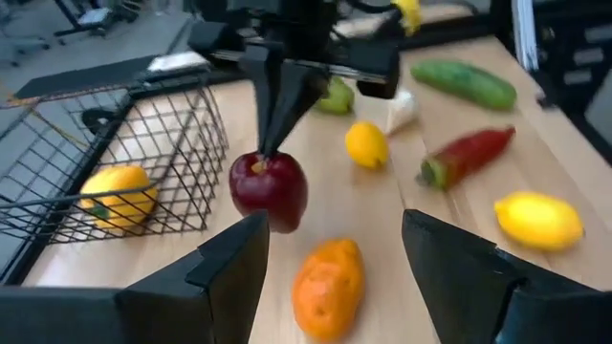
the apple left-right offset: left: 1.7 inches
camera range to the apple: 10.2 inches
